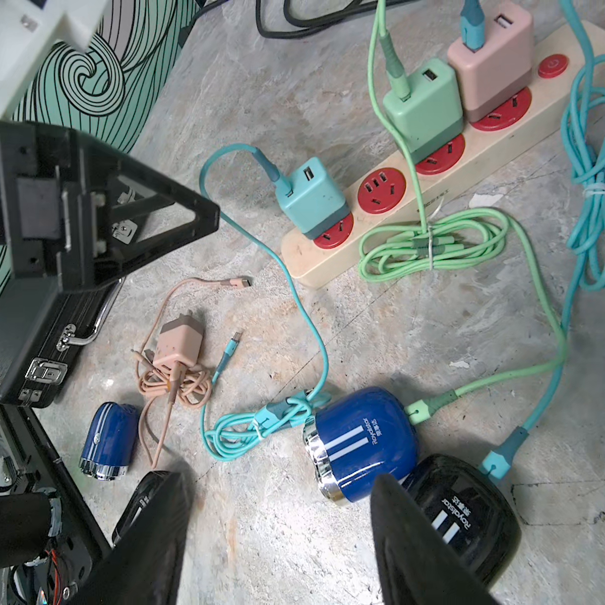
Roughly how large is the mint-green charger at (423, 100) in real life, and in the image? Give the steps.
True size ≈ 5.1 cm
Edges: (407, 78), (450, 139)
Size in the image = √((450 - 407)² + (139 - 78)²) = 75 px
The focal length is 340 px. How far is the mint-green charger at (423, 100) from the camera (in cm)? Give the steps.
Depth = focal length · true size / size in the image = 340 · 5.1 / 75 = 23.1 cm
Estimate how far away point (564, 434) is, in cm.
18.7
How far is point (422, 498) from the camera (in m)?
0.190
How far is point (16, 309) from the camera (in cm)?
47.5
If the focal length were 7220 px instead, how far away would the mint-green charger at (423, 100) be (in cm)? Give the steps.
Depth = focal length · true size / size in the image = 7220 · 5.1 / 75 = 491.0 cm
